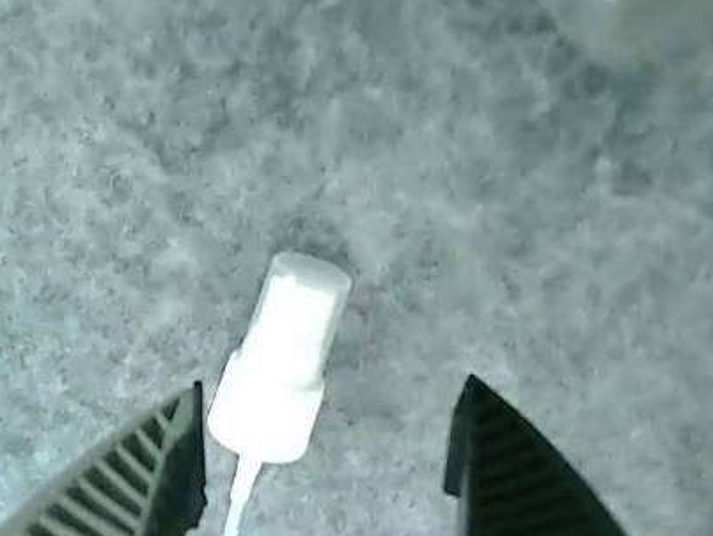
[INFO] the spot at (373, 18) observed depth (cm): 15.8
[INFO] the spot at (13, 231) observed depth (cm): 17.0
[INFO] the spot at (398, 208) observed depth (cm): 17.0
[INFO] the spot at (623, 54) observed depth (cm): 16.1
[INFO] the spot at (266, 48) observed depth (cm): 15.9
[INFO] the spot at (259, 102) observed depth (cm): 16.2
